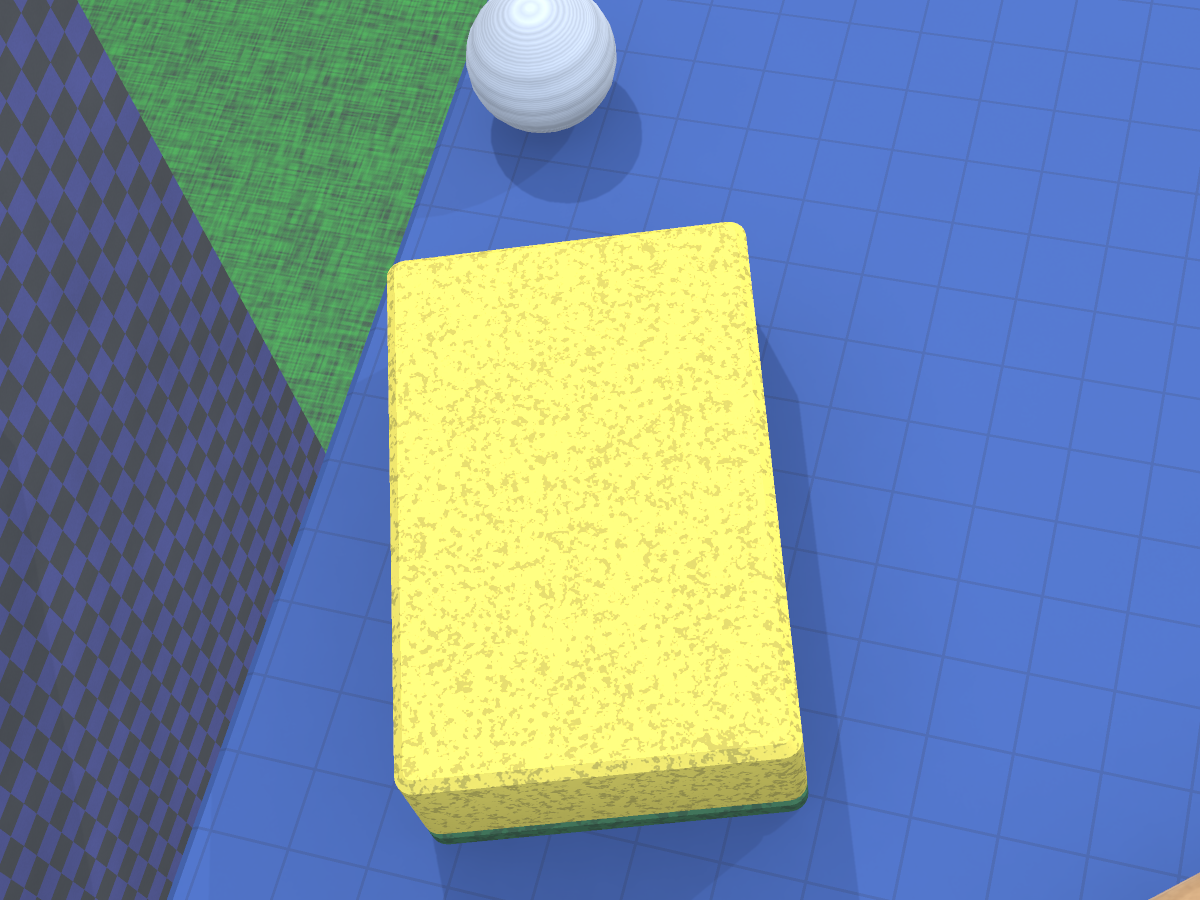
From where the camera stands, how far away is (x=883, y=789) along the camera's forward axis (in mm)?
376

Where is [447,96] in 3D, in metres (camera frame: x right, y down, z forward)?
(-0.094, -0.217, 1.232)

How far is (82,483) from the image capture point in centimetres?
79.6

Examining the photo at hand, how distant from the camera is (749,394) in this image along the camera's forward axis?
378mm

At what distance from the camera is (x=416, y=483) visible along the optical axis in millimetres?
378

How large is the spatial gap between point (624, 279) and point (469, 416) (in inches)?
1.63

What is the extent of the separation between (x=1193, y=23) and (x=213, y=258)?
525 millimetres

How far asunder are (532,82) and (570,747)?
0.500 ft

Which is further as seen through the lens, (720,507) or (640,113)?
(640,113)

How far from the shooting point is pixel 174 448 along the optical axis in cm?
87.2

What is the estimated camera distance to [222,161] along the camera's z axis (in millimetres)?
1231

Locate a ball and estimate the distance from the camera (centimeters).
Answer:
(541,61), 42.7 centimeters

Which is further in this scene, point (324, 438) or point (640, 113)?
point (324, 438)

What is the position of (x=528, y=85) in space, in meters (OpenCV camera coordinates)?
(-0.015, -0.078, 0.429)

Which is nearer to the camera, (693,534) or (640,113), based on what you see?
(693,534)

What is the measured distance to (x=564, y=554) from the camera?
36.8 cm

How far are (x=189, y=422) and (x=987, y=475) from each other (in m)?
0.545

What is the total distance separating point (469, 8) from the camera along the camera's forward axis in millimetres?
1261
